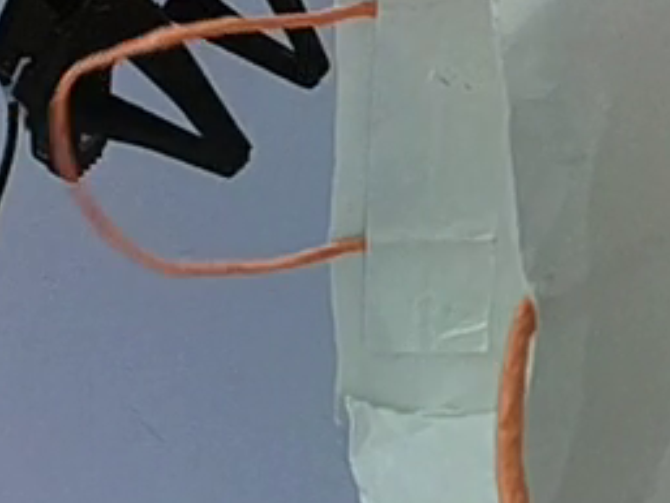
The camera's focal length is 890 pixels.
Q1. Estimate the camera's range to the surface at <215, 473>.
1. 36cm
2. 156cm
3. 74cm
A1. 3

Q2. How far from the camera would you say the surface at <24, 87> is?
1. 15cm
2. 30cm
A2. 2

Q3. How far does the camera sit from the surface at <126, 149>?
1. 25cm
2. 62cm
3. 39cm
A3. 2

